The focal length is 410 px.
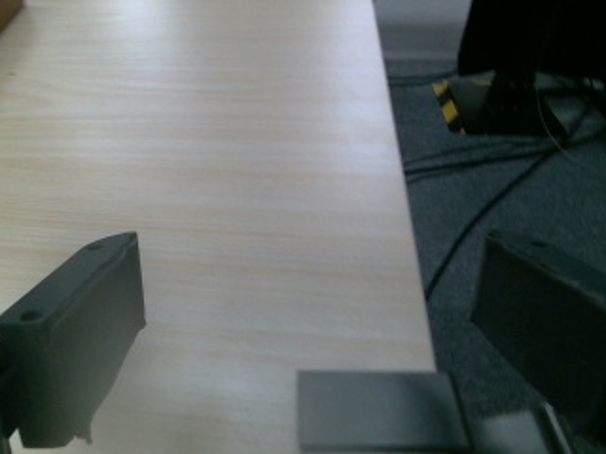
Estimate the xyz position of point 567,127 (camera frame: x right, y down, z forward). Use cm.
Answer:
(76.2, -28.9, 124.7)

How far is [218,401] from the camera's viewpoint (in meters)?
0.120

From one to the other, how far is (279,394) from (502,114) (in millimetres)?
1320

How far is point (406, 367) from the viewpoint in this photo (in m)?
0.130

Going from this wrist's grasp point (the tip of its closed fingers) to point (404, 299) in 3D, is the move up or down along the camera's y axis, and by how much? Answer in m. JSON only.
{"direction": "down", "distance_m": 0.019}

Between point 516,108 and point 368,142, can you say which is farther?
point 516,108

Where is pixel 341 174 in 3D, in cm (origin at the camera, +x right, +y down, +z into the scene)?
(1.7, -2.4, 19.0)

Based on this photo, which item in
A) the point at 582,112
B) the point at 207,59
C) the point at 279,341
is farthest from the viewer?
the point at 582,112

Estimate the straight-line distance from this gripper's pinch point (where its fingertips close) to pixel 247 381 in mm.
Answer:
46

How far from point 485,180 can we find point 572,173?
22.9cm

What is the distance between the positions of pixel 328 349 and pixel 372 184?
0.082 m

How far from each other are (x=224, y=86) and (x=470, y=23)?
1.212 metres

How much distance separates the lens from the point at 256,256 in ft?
0.515

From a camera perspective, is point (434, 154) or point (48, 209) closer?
point (48, 209)

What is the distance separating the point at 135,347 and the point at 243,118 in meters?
0.135

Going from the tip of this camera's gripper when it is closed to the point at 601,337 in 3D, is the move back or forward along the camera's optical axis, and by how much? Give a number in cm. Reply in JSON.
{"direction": "back", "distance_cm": 4.4}

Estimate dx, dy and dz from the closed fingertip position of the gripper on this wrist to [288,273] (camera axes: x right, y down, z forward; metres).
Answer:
(-0.006, 0.011, 0.039)

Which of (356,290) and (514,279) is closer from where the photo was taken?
(514,279)

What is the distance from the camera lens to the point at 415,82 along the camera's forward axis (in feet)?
4.784

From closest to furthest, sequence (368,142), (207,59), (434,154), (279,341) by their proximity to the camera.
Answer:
(279,341) < (368,142) < (207,59) < (434,154)

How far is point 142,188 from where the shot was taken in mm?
181

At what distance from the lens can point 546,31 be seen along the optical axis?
3.717 ft

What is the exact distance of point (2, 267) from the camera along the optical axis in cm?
14.9

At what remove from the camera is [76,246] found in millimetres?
156

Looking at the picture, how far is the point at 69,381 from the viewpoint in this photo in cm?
6.6

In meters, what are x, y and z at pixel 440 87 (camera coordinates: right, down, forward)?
(0.463, -0.473, 1.433)
